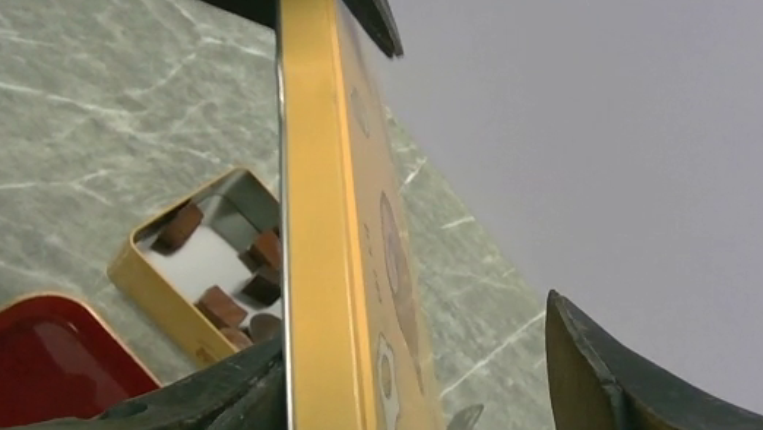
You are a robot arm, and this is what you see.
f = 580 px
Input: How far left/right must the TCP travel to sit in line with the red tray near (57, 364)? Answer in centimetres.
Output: Something like 24.3 cm left.
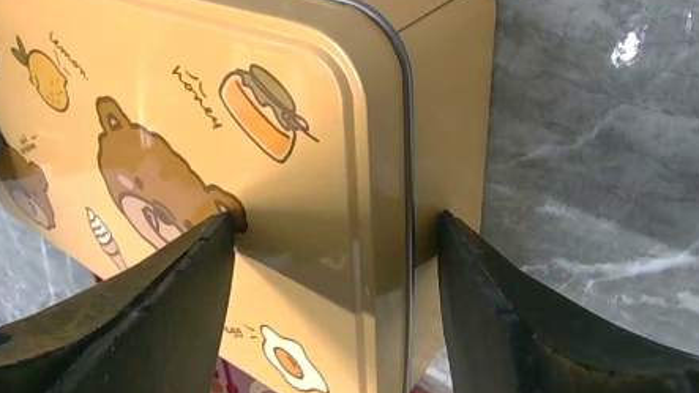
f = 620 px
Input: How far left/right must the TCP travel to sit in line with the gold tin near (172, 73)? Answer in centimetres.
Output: Something like 3.4 cm left.
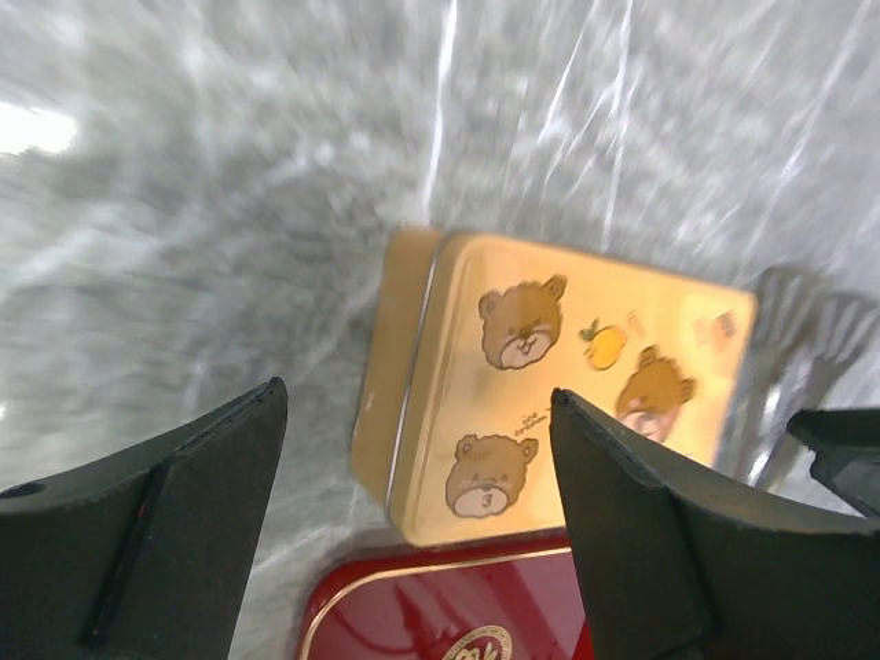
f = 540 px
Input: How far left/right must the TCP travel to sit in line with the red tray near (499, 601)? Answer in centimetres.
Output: Something like 4.1 cm right.
